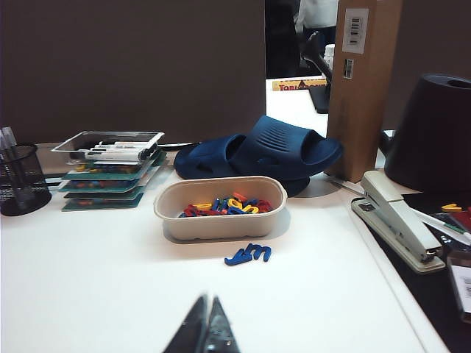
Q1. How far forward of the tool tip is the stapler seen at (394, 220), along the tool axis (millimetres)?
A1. 284 mm

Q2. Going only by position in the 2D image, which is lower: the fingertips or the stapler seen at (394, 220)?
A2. The fingertips

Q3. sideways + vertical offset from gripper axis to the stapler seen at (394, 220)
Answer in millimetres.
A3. Right by 204 mm and down by 198 mm

